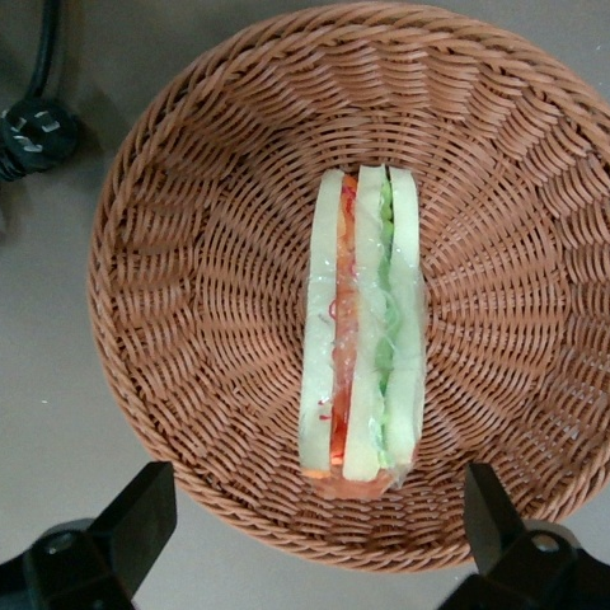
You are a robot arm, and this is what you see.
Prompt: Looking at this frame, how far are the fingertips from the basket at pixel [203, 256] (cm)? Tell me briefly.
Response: It's 16.9 cm.

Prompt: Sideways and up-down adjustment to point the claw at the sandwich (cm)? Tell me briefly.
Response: 1.4 cm to the right and 3.6 cm up.

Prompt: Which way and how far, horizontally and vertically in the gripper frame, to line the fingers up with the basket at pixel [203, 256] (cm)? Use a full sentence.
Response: It's 7.8 cm to the left and 6.3 cm up in the gripper's frame.

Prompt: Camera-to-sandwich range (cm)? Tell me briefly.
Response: About 20.2 cm.

